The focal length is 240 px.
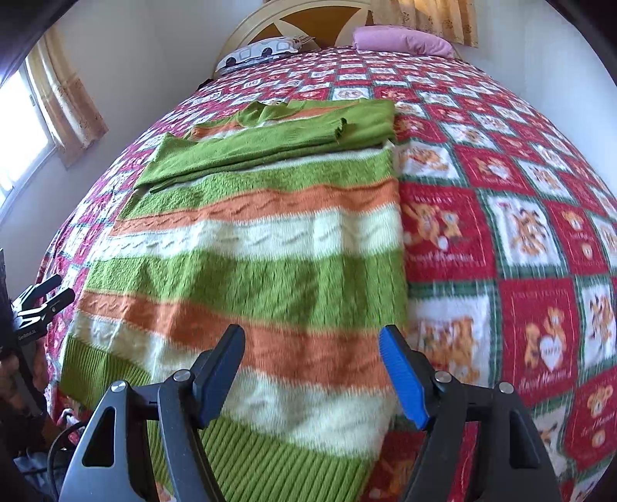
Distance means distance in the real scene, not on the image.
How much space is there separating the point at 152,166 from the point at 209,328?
0.37m

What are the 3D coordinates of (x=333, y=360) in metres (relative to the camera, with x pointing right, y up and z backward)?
(0.013, -0.055, -0.130)

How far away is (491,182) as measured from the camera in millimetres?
177

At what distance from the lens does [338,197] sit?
7.13 inches

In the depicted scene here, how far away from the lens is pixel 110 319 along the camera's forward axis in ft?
0.61

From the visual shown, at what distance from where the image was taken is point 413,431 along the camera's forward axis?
106 mm

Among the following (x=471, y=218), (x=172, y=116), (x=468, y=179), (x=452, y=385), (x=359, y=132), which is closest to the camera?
(x=452, y=385)

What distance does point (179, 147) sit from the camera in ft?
1.19

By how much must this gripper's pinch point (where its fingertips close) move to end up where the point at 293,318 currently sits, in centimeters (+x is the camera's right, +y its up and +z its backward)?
(-1.2, 0.3, -1.8)

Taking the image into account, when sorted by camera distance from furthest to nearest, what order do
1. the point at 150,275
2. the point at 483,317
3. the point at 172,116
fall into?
the point at 172,116 > the point at 150,275 > the point at 483,317

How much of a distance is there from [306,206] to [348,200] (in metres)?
0.03

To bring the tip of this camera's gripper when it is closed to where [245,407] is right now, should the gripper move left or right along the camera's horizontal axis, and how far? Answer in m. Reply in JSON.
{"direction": "left", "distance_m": 0.043}

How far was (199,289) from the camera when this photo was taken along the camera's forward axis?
6.48 inches

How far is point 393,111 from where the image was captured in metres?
0.28

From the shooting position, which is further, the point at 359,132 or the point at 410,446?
the point at 359,132

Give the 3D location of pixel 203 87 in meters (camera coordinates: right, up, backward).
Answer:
(-0.638, 1.069, -1.013)

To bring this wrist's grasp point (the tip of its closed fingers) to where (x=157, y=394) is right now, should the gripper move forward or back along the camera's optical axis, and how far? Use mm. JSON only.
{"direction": "back", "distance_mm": 71}

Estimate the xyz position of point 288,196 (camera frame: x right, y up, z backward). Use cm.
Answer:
(-1.9, 6.0, -19.9)

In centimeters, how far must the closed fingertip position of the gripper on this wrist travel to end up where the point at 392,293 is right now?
5.2

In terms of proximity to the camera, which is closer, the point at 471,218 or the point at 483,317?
the point at 483,317

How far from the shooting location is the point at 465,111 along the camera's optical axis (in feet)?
1.00

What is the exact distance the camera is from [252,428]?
0.398 ft

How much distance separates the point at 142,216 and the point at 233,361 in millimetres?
291

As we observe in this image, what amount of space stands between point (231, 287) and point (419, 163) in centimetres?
20.8

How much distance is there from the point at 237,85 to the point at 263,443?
3.525 feet

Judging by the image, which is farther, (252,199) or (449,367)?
(252,199)

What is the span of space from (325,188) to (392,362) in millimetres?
147
